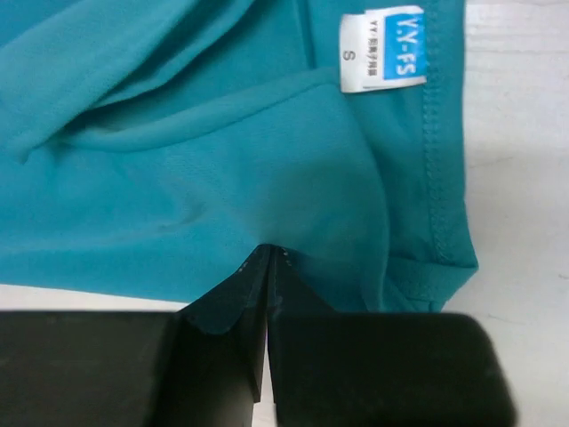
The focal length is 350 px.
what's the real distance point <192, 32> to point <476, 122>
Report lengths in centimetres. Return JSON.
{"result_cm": 10.5}
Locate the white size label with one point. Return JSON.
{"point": [382, 52]}
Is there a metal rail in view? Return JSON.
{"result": false}
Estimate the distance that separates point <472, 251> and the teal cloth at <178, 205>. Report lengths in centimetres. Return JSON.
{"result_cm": 12.0}
